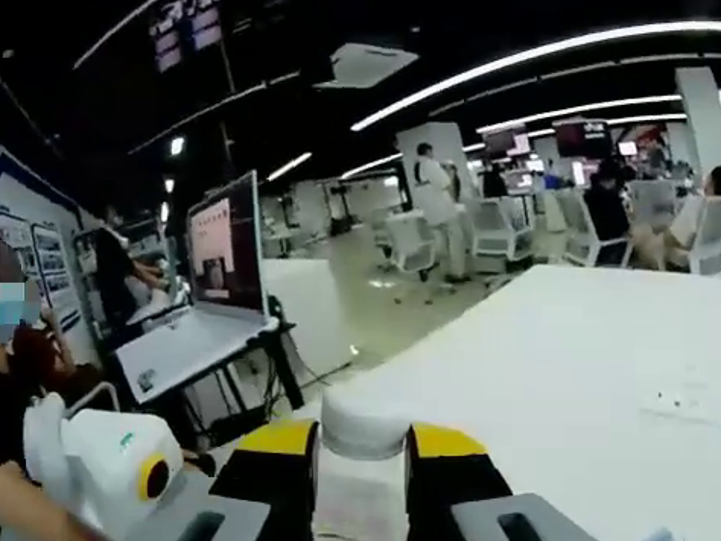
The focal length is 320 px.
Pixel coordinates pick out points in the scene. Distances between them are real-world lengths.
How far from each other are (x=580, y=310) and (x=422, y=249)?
2911 mm

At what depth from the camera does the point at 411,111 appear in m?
4.934

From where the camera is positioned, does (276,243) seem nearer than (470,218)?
No

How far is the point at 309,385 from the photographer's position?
2032 mm

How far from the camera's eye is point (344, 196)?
5.135 meters

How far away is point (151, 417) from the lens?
122mm

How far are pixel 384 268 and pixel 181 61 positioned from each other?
14.383ft

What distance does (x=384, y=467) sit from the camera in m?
0.338

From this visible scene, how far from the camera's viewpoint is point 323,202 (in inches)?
201.79

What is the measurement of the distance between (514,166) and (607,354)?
3.309m

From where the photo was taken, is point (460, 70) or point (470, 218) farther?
point (460, 70)

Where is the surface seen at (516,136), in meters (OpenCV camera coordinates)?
(1.675, -1.462, 2.951)

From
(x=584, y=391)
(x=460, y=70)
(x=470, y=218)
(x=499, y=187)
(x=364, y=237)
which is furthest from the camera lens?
(x=364, y=237)

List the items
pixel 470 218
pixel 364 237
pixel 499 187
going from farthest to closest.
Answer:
pixel 364 237 > pixel 470 218 > pixel 499 187

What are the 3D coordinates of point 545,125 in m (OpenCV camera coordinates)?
(3.079, -2.453, 4.321)

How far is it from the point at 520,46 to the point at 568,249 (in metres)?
2.666

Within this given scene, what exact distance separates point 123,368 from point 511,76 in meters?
5.696

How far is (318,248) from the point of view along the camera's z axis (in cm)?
518.6

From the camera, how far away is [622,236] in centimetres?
162.9

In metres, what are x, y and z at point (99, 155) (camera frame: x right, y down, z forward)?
(-0.570, -0.260, 0.497)

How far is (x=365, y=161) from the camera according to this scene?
5.108 m

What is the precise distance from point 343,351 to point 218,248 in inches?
67.28

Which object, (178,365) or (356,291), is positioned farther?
(356,291)
